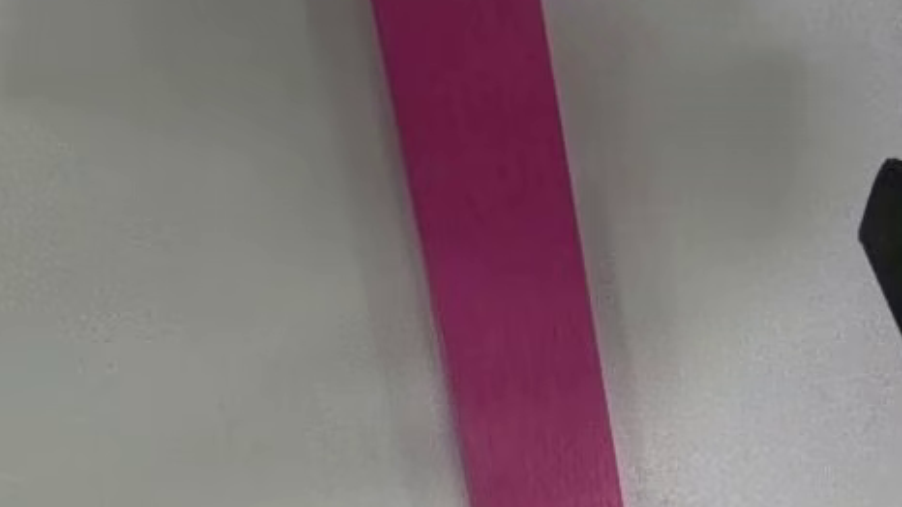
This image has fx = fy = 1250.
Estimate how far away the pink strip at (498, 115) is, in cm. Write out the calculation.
Real span ≈ 1.8 cm
Endpoints: (399, 133), (555, 105)
Span in pixels = √((555 − 399)² + (133 − 105)²) = 158 px
Distance from the camera = focal length × real span ÷ span in pixels = 1250 × 1.8 ÷ 158 = 14.2 cm
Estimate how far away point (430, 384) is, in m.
0.15
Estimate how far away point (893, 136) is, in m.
0.15
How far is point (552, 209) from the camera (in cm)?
14.2
